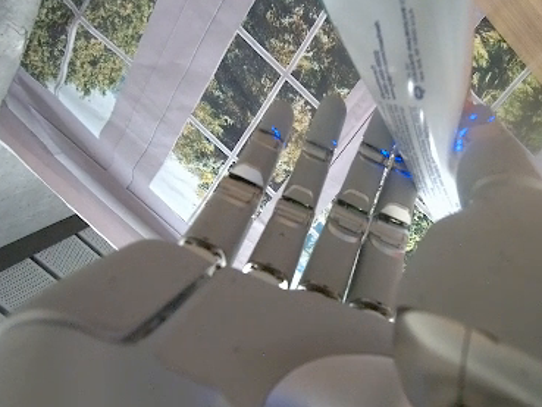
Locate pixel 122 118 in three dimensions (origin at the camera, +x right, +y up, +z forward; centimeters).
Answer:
(-30.9, 17.0, 80.9)

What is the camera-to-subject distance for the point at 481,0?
0.46 meters

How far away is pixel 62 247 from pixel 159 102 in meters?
1.03

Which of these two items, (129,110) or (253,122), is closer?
(253,122)

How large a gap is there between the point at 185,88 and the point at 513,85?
0.63 m

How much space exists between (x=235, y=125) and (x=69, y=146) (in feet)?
1.36

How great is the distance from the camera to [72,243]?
1.57 m

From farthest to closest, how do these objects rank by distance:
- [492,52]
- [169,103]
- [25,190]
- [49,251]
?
[49,251], [25,190], [169,103], [492,52]

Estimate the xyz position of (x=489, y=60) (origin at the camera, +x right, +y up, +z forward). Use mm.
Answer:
(378, 230, 509)

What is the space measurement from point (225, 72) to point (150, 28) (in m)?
0.17

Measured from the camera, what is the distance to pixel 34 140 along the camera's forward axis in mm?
907

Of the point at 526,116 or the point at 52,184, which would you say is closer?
the point at 526,116

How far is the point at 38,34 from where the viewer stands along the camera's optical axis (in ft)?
2.71

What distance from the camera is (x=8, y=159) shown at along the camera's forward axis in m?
1.13

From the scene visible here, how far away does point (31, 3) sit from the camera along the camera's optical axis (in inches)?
32.04

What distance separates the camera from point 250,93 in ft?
2.24

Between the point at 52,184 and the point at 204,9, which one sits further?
the point at 52,184

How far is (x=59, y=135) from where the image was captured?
0.88 m

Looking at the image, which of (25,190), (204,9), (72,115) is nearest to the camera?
(204,9)

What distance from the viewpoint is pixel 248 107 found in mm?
693

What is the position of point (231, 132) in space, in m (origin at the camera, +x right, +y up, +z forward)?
(-0.074, 0.135, 0.724)

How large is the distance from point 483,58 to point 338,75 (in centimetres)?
25.7

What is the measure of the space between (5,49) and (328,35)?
71.2 cm
